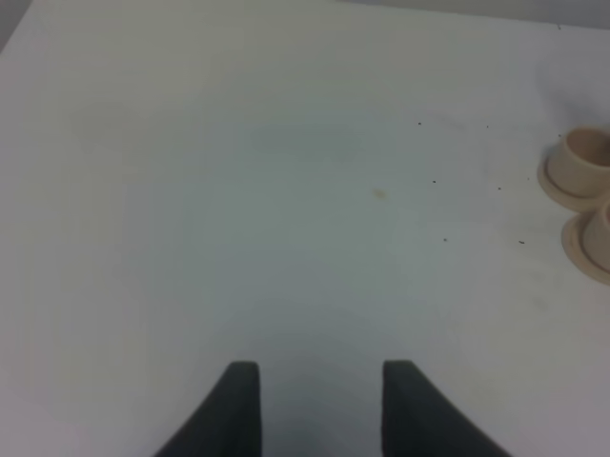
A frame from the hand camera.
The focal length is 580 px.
Point (232,336) has a depth from the camera of twenty-nine centimetres.
Looking at point (135,256) and point (329,68), the one further back is point (329,68).
Weighing point (464,64) against point (140,424) for camera distance, the nearer is point (140,424).
As the crow flies, point (232,336) to point (383,228) is eleven centimetres.
Between point (499,423) and point (383,228), the one that lies farther from the camera is point (383,228).
The distance from point (140,424) to point (464,64) is thirty-four centimetres.
